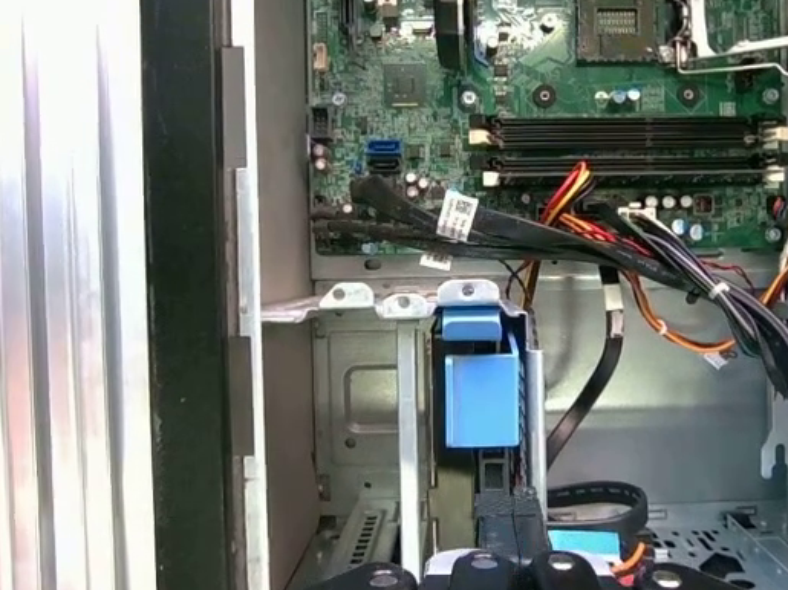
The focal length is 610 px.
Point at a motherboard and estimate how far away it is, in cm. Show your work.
Position in the image: (493, 40)
Opposite edges: (309, 76), (781, 76)
Apparent span = 781 - 309 = 472 px
Actual span ≈ 24.2 cm
Distance from the camera = focal length × actual span / apparent span = 610 × 24.2 / 472 = 31.3 cm
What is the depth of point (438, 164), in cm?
31.0
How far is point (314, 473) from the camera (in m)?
0.31
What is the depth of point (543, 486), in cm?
18.4
